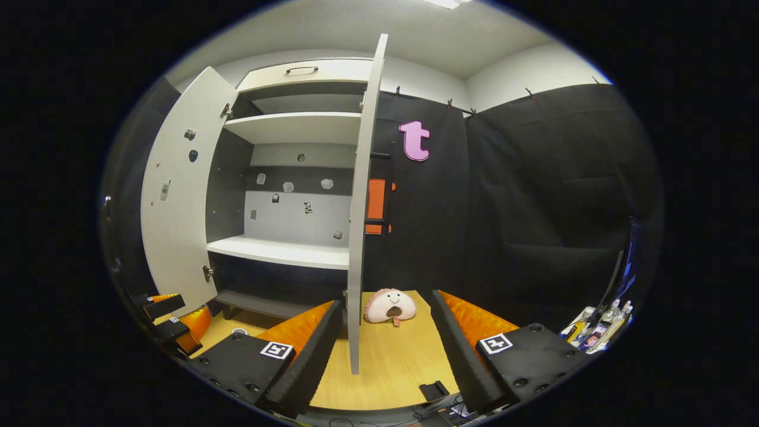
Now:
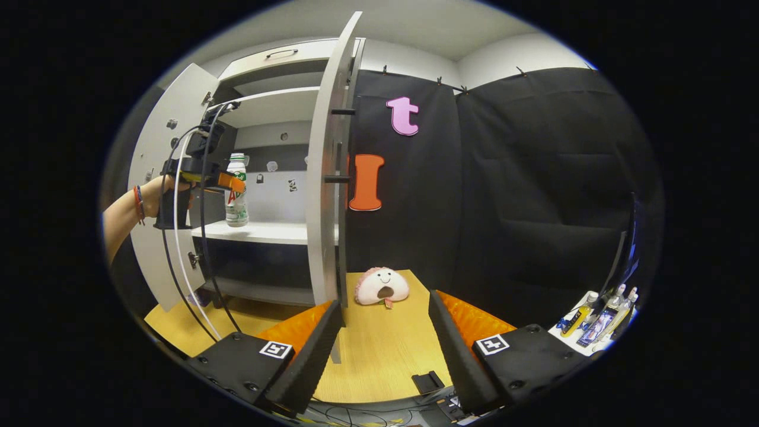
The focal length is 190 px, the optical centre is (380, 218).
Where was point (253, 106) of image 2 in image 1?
[273, 126]
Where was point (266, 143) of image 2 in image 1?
[283, 162]
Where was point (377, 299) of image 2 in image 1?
[386, 317]
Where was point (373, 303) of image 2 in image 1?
[382, 321]
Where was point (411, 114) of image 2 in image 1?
[423, 139]
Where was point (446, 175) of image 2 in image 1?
[453, 200]
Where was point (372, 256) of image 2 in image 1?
[381, 278]
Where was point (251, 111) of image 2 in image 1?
[269, 129]
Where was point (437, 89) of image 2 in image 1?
[448, 112]
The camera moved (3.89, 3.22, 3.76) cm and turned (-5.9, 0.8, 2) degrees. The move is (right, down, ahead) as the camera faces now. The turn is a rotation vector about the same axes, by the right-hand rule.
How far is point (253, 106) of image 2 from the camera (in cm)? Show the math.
In image 1: (273, 126)
Lens distortion: too large to triangulate
Estimated depth ≈ 41.6 cm
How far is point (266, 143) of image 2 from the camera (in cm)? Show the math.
In image 1: (283, 162)
Lens distortion: too large to triangulate
Estimated depth ≈ 62.2 cm
